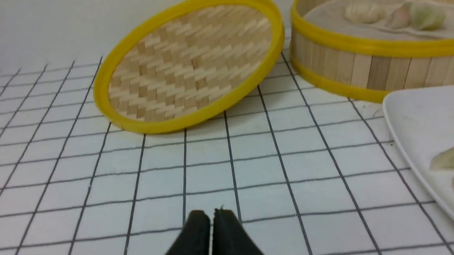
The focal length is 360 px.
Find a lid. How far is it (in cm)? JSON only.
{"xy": [189, 65], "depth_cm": 48.4}
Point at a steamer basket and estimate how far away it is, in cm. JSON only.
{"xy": [348, 65], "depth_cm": 39.2}
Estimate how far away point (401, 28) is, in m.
0.463
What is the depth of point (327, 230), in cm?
27.9
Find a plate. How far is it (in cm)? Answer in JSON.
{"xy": [416, 119], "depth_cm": 35.2}
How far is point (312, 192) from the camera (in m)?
0.311
